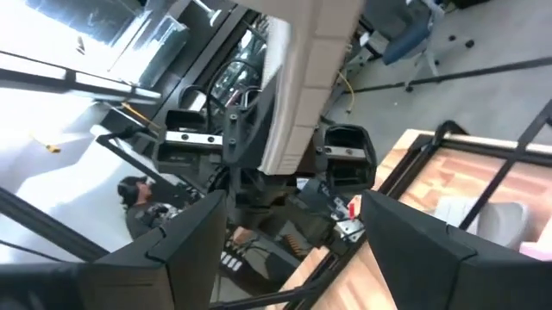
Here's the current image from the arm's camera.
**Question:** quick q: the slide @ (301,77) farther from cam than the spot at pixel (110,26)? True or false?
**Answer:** False.

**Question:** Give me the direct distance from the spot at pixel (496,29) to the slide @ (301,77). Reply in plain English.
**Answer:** Looks like 3.1 metres.

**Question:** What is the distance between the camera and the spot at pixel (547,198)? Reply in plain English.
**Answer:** The depth is 0.4 metres.

